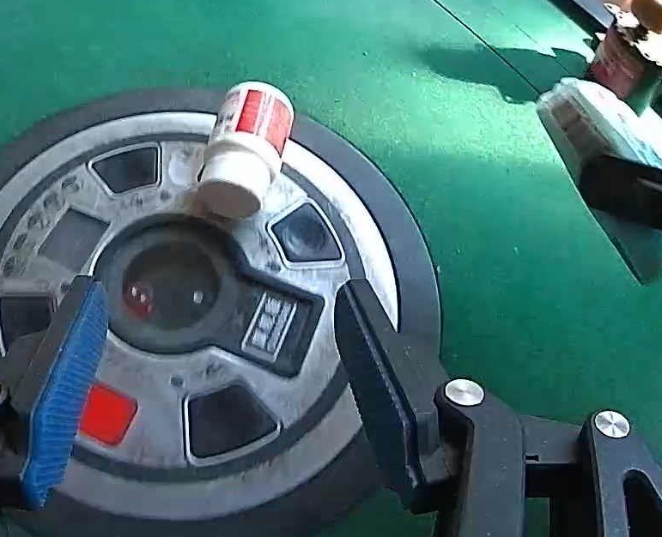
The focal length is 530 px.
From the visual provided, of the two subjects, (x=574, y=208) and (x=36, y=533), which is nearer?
(x=36, y=533)

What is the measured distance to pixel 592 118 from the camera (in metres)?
0.161

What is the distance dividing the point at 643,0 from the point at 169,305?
341 mm

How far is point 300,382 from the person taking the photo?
21.1 cm

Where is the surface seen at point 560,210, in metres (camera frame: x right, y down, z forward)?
(0.132, -0.027, 0.283)

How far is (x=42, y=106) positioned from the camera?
0.815 ft

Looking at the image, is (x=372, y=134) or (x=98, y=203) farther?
(x=372, y=134)

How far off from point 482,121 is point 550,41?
0.136 m

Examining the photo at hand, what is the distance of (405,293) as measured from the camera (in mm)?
240

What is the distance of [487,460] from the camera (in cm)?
7.1

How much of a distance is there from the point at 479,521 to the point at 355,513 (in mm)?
145

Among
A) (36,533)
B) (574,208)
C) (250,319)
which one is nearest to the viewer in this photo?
(36,533)

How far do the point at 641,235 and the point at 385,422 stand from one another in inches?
4.94

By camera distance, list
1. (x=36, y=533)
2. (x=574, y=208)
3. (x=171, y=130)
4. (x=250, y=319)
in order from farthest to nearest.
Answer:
(x=574, y=208) > (x=171, y=130) > (x=250, y=319) > (x=36, y=533)

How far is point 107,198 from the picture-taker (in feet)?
0.754

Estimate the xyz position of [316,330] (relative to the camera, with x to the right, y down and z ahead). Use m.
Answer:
(-0.006, 0.026, 0.222)

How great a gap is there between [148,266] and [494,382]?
0.161 meters

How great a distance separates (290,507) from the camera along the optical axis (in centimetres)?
18.8

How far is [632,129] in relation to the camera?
16.8 centimetres

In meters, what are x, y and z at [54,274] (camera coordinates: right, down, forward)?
(-0.118, 0.006, 0.207)

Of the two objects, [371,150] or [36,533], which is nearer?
[36,533]

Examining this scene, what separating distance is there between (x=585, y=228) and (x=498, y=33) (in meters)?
0.169

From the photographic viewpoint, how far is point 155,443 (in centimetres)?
18.7
